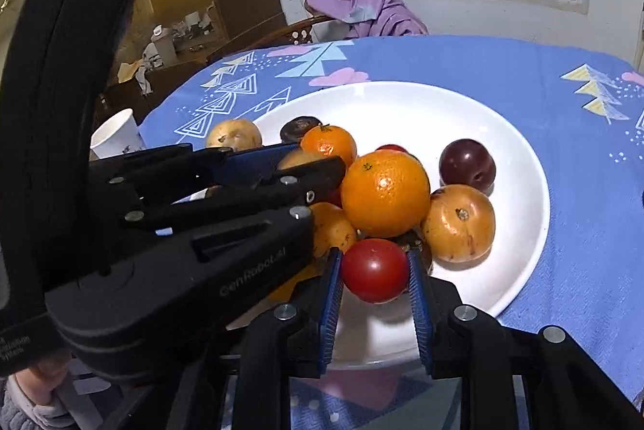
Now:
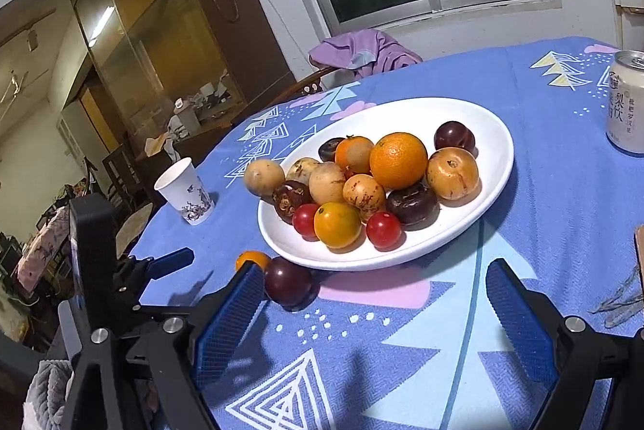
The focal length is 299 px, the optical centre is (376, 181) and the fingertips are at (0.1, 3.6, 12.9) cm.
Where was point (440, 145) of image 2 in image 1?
[449, 177]
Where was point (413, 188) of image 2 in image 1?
[400, 239]
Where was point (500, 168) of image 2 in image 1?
[527, 232]
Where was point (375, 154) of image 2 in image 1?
[358, 178]
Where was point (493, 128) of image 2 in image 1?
[522, 159]
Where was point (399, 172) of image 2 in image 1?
[387, 218]
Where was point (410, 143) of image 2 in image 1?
[409, 172]
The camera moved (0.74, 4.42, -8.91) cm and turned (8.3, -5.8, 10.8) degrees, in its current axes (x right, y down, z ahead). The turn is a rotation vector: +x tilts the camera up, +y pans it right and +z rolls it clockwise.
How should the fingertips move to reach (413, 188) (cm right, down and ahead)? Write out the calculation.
In image 1: (400, 239)
Lens distortion: small
With the camera's turn undone = (400, 239) rotated by (-8.3, 5.8, -10.8) degrees = (448, 278)
Shift in y = 278 - 188 = 90 px
Pixels from centre = 278 - 181 = 97 px
Depth = (focal length × move down - pixels from centre × move ahead) / shift = (299 × 4.42 - 97 × (-8.91)) / 90 = (1321.58 - (-864.27)) / 90 = 2185.85 / 90 = 24.3 cm
Right of the camera = (x - centre x) × depth / focal length = (413 - 376) × 24.3 / 299 = 3.0 cm
Down from the camera = (y - centre y) × depth / focal length = (188 - 181) × 24.3 / 299 = 0.6 cm
From the fingertips = (right, down, depth) - fingertips = (3.0, 0.6, 24.3) - (0.1, 3.6, 12.9) = (2.9, -3.0, 11.4) cm
Between the fingers? no
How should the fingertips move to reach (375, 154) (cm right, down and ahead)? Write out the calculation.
In image 1: (358, 178)
Lens distortion: small
With the camera's turn undone = (358, 178) rotated by (-8.3, 5.8, -10.8) degrees = (392, 222)
Shift in y = 222 - 154 = 68 px
Pixels from centre = 222 - 181 = 41 px
Depth = (focal length × move down - pixels from centre × move ahead) / shift = (299 × 4.42 - 41 × (-8.91)) / 68 = (1321.58 - (-365.31)) / 68 = 1686.89 / 68 = 24.8 cm
Right of the camera = (x - centre x) × depth / focal length = (375 - 376) × 24.8 / 299 = -0.1 cm
Down from the camera = (y - centre y) × depth / focal length = (154 - 181) × 24.8 / 299 = -2.2 cm
From the fingertips = (right, down, depth) - fingertips = (-0.1, -2.2, 24.8) - (0.1, 3.6, 12.9) = (-0.2, -5.8, 11.9) cm
Between the fingers? no
